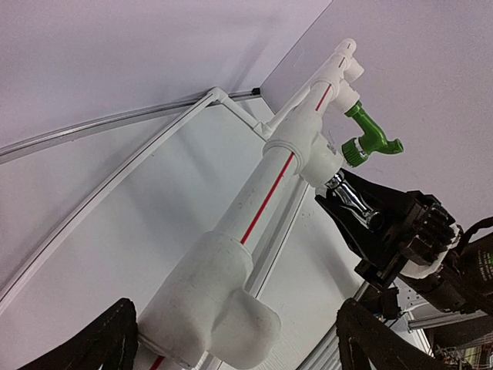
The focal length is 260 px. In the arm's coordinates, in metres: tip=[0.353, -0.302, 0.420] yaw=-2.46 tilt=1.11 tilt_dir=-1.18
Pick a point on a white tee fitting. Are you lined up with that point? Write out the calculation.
White tee fitting: at (201, 311)
Going straight down, the gripper lands at: (228, 315)
Error right in the picture ≈ -0.013 m
Error up in the picture ≈ 0.000 m
Picture right, in the arm's axes = (cos(yaw), sin(yaw)) = (cos(-2.46), sin(-2.46)) = (-0.777, -0.630)
Picture up, in the arm's axes = (-sin(yaw), cos(yaw)) = (0.630, -0.777)
Move = error right · picture right + error up · picture up = -0.013 · (-0.777, -0.630) + 0.000 · (0.630, -0.777) = (0.010, 0.008) m
Goal = tip + move = (0.353, -0.302) + (0.010, 0.008) = (0.363, -0.294) m
Length of the move = √(0.010² + 0.008²) = 0.013 m
Lined up (within 0.02 m)? 0.013 < 0.02, so yes
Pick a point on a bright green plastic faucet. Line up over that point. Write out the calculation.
Bright green plastic faucet: at (357, 150)
Going straight down, the gripper lands at: (228, 315)
Error right in the picture ≈ 0.209 m
Error up in the picture ≈ 0.207 m
Picture right, in the arm's axes = (cos(yaw), sin(yaw)) = (cos(-2.46), sin(-2.46)) = (-0.777, -0.630)
Picture up, in the arm's axes = (-sin(yaw), cos(yaw)) = (0.630, -0.777)
Move = error right · picture right + error up · picture up = 0.209 · (-0.777, -0.630) + 0.207 · (0.630, -0.777) = (-0.032, -0.293) m
Goal = tip + move = (0.353, -0.302) + (-0.032, -0.293) = (0.321, -0.595) m
Length of the move = √((-0.032)² + (-0.293)²) = 0.295 m
Lined up before the move (within 0.02 m)? 0.295 ≥ 0.02, so no
